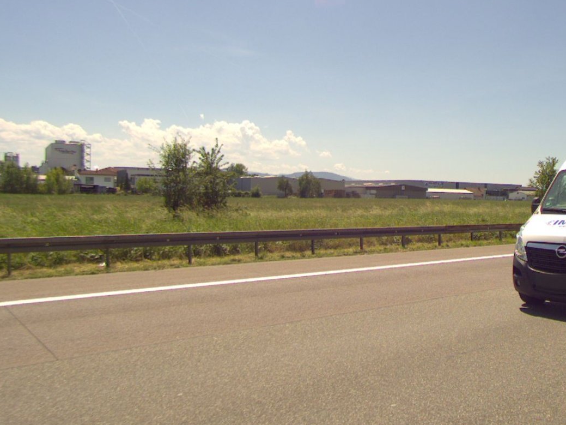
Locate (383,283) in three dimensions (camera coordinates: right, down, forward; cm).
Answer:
(190, 129, 1004)

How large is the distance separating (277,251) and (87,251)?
16.5ft

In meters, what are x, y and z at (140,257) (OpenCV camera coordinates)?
(-3.78, 1.16, 15.18)

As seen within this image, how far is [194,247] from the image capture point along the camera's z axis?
16.3 m

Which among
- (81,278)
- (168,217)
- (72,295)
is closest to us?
(72,295)

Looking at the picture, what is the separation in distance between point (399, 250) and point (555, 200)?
29.8 ft

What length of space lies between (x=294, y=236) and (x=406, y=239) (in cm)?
702

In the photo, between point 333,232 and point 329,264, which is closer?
point 329,264

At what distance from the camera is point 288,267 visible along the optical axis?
1280cm

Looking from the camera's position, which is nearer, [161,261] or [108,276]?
[108,276]

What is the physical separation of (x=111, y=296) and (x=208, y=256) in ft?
22.6

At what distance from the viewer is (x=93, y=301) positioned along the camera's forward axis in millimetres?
8629

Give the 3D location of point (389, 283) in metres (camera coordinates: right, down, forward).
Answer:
(2.01, 1.29, 10.00)

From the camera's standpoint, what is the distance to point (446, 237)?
73.0 ft

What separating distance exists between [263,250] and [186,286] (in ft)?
18.3

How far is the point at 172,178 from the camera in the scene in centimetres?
2103

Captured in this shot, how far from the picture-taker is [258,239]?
1502 cm

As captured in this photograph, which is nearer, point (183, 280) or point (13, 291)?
point (13, 291)

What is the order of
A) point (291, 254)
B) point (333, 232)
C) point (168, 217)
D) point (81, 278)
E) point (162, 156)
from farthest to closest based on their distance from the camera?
point (162, 156)
point (168, 217)
point (333, 232)
point (291, 254)
point (81, 278)

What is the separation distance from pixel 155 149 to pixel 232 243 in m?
6.00

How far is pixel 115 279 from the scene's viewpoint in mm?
10907

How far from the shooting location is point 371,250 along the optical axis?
1698 centimetres

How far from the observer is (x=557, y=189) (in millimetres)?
8350
